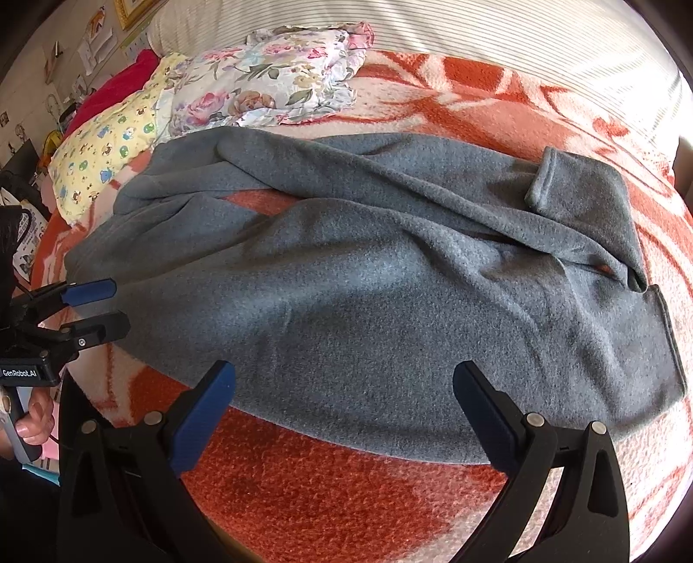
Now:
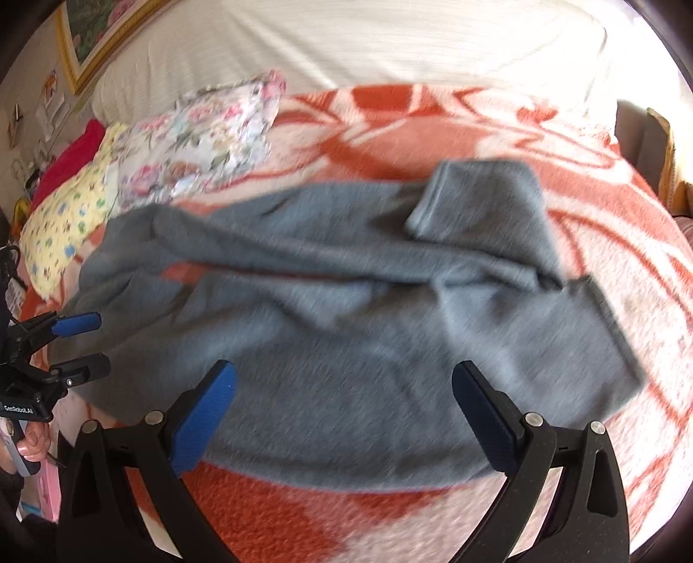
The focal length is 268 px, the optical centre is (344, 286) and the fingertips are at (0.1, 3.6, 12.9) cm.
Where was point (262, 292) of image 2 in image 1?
[405, 226]
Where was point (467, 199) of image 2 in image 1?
[576, 189]
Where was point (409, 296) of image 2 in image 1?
[537, 264]
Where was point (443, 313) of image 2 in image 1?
[570, 287]
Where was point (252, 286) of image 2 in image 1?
[389, 217]
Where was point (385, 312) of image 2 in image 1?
[524, 275]
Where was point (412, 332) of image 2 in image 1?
[554, 298]
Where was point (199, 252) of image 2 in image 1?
[288, 178]
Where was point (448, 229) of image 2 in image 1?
[562, 211]
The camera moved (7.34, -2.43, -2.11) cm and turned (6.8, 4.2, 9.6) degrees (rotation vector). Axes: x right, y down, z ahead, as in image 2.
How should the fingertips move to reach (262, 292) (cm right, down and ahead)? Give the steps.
In image 1: (405, 226)
Lens distortion: small
Without the rotation = (405, 226) rotated by (-6.8, -4.2, -9.6) degrees = (376, 252)
Shift in x = 376 - 262 = 114 px
Pixels from centre = 376 - 344 = 32 px
Depth = (focal length * move right - pixels from centre * move ahead) / shift = (268 * 7.34 - 32 * (-2.11)) / 114 = (1967.12 - (-67.52)) / 114 = 2034.64 / 114 = 17.8 cm
Right of the camera ≈ -5.7 cm
Down from the camera ≈ 0.4 cm
Offset = (right, down, depth) - fingertips = (-5.7, 0.4, 17.8) - (0.1, 3.6, 12.9) = (-5.8, -3.2, 4.9) cm
Between the fingers? no
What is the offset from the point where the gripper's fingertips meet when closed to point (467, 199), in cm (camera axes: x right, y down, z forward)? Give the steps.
In image 1: (576, 189)
Lens distortion: too large to triangulate
Depth ≈ 20.8 cm
Right of the camera ≈ 10.9 cm
Down from the camera ≈ -7.6 cm
Offset = (right, down, depth) - fingertips = (10.9, -7.6, 20.8) - (0.1, 3.6, 12.9) = (10.8, -11.2, 7.9) cm
Between the fingers? no
